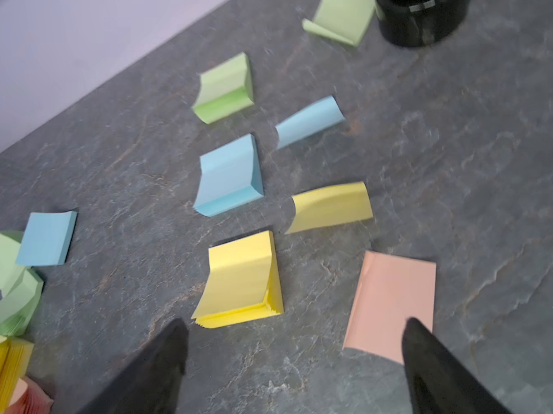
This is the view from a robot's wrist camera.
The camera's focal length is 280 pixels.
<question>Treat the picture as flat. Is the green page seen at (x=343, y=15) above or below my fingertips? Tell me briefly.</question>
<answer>In the picture, the green page seen at (x=343, y=15) is above the fingertips.</answer>
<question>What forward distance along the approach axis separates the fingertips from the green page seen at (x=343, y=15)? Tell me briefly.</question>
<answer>33.4 centimeters along the approach axis.</answer>
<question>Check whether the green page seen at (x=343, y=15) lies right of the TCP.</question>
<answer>yep</answer>
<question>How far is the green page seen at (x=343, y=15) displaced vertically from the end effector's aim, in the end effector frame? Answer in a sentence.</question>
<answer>It's 10.2 centimeters up.</answer>
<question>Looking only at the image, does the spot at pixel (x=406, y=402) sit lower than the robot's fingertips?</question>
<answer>Yep.</answer>
